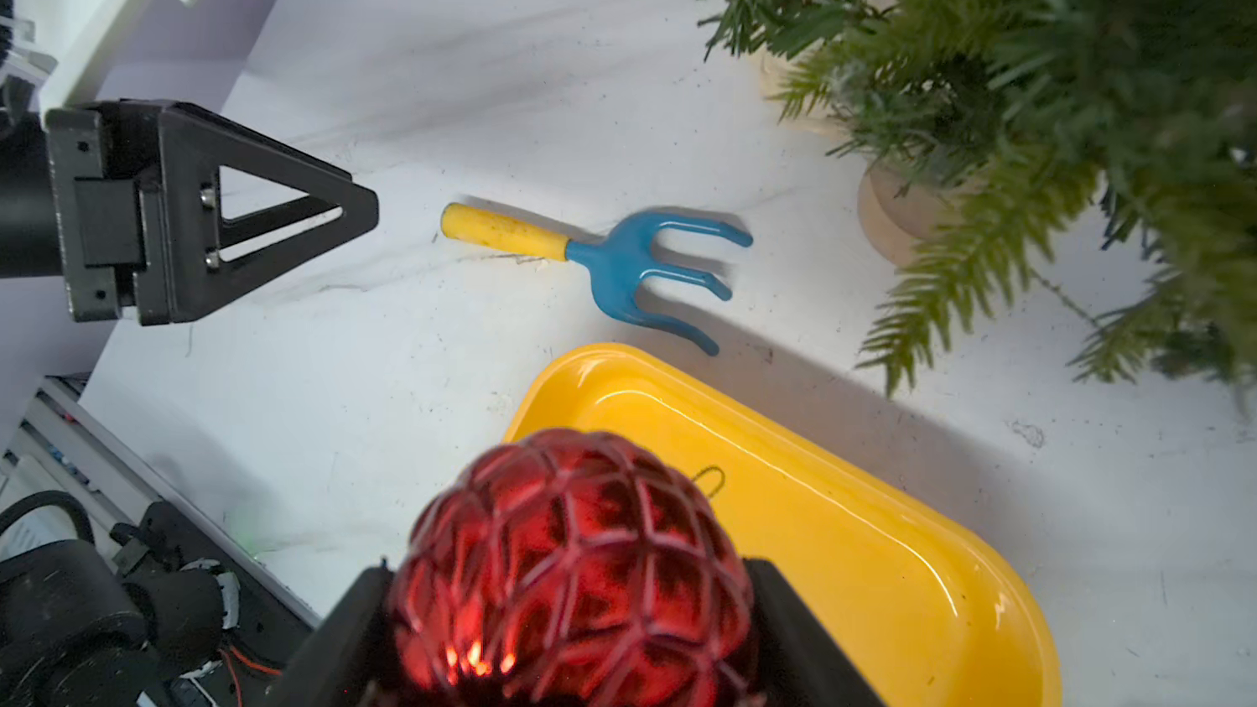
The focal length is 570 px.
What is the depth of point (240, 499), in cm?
44.6
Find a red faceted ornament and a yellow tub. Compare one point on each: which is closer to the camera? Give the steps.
Red faceted ornament: at (568, 600), depth ≈ 6.8 cm
Yellow tub: at (932, 614), depth ≈ 28.0 cm
Comparison: 6.8 < 28.0
Closer to the camera: red faceted ornament
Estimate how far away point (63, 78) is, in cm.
19.0
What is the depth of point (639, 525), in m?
0.073
